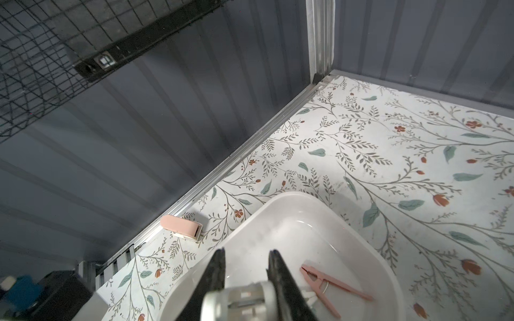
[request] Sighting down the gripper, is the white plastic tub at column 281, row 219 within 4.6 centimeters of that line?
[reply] No.
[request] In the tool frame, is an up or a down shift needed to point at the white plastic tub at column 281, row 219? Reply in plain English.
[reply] To aim directly at the white plastic tub at column 281, row 219, the end effector must shift, in its own frame, down.
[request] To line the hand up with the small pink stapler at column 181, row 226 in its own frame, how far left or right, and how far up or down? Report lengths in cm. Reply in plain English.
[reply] Go 11.1 centimeters to the left and 13.5 centimeters down.
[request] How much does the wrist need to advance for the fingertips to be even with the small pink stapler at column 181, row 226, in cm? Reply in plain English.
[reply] 15.0 centimeters in the pointing direction.
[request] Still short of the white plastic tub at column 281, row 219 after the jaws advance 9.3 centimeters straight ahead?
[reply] Yes.
